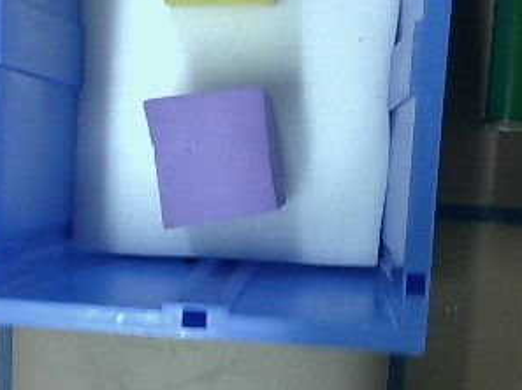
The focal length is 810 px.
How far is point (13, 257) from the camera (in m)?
0.334
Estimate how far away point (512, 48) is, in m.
0.365
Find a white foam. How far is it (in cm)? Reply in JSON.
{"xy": [319, 46], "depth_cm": 40.2}
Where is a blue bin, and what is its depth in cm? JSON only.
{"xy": [25, 274], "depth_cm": 34.4}
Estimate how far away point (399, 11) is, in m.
0.390
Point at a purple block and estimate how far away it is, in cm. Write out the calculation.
Pixel: (213, 137)
Edges: (206, 93), (224, 220)
Size in pixels = √((224 - 206)² + (220 - 93)²) = 128 px
Physical size ≈ 5.5 cm
Distance = focal length · physical size / size in pixels = 810 · 5.5 / 128 = 34.8 cm
